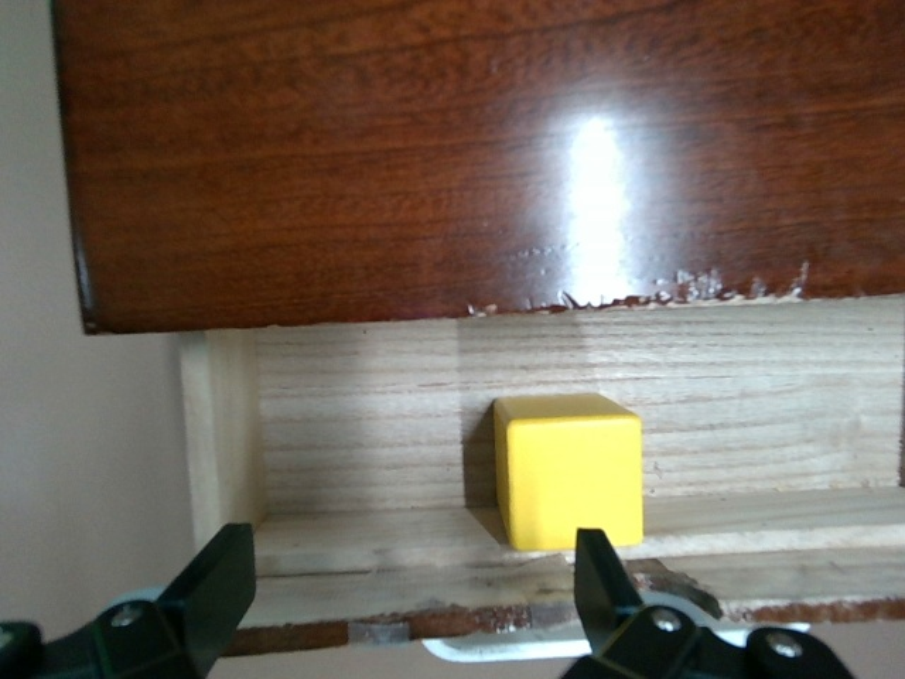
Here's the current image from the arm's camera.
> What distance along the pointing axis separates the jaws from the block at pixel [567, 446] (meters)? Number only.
0.034
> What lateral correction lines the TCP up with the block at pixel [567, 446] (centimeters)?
right: 5.1
